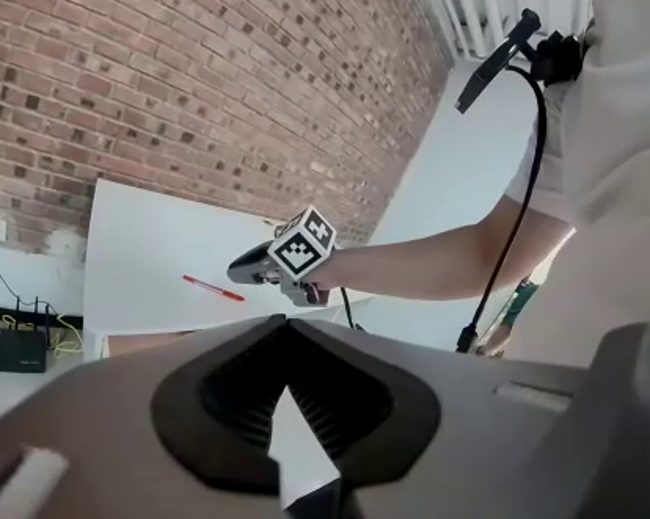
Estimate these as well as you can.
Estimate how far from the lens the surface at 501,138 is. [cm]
It's 153.8 centimeters away.
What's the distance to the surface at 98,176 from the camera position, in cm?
The camera is 54.9 centimeters from the surface at 98,176.
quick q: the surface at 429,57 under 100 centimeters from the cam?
no
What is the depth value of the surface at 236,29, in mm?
Depth: 543 millimeters.
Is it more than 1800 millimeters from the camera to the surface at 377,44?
no
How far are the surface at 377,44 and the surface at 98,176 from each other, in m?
roughly 1.499 meters
